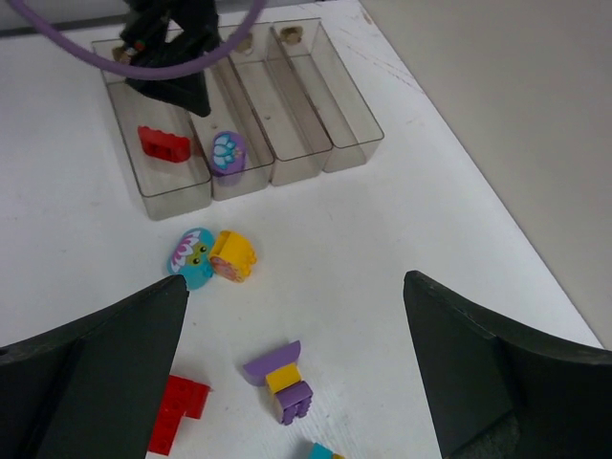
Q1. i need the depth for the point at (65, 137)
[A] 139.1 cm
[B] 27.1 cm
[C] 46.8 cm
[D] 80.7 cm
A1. [C] 46.8 cm

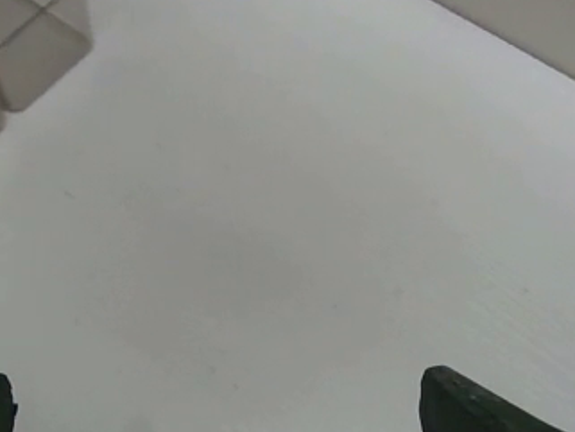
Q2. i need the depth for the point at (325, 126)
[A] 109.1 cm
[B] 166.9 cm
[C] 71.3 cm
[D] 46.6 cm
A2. [D] 46.6 cm

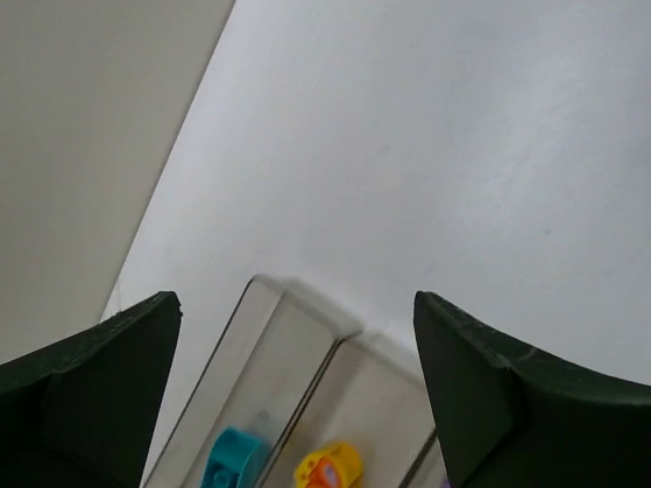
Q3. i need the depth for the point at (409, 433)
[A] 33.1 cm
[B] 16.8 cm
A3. [A] 33.1 cm

